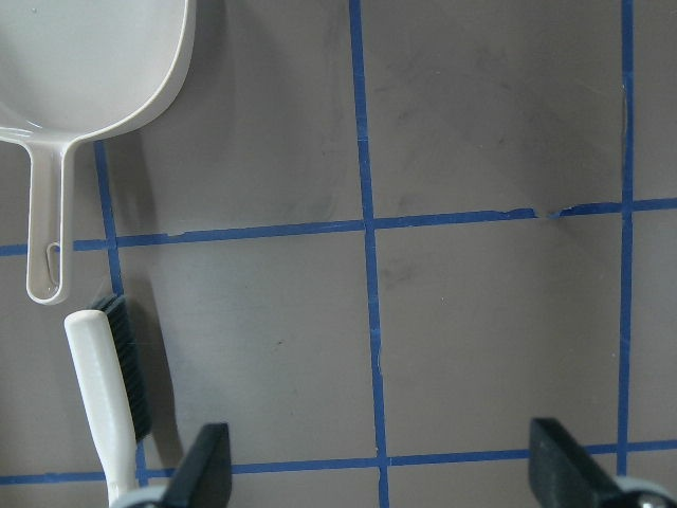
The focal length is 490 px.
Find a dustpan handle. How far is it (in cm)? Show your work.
Pixel: (50, 238)
Edge pixels: (49, 304), (51, 144)
Size in the image = √((51 - 49)² + (304 - 144)²) = 160 px
Physical size ≈ 13.0 cm
Distance = focal length · physical size / size in the image = 490 · 13.0 / 160 = 39.8 cm
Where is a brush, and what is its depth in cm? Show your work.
Pixel: (102, 343)
Edge pixels: (92, 305), (135, 475)
Size in the image = √((135 - 92)² + (475 - 305)²) = 175 px
Physical size ≈ 16.0 cm
Distance = focal length · physical size / size in the image = 490 · 16.0 / 175 = 44.8 cm
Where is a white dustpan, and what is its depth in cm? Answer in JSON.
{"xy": [90, 69], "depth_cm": 43.9}
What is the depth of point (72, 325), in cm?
41.9
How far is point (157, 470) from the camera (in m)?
0.49
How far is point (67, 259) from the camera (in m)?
0.39
